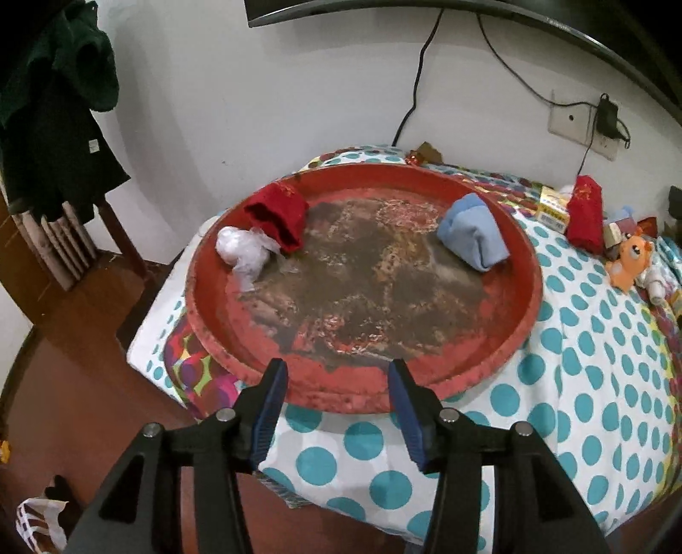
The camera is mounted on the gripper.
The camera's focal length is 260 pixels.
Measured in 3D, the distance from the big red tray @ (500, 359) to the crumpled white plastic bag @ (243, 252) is 22.1 cm.
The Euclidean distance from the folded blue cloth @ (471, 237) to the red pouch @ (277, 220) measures 18.1 cm.
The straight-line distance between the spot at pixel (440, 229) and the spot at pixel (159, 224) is 115.1 cm.
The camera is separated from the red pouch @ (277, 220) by 24.4 cm.
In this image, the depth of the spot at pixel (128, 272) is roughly 140.8 cm.
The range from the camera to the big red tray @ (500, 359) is 12.4 cm.
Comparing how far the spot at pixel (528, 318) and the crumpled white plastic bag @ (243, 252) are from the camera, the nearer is the spot at pixel (528, 318).
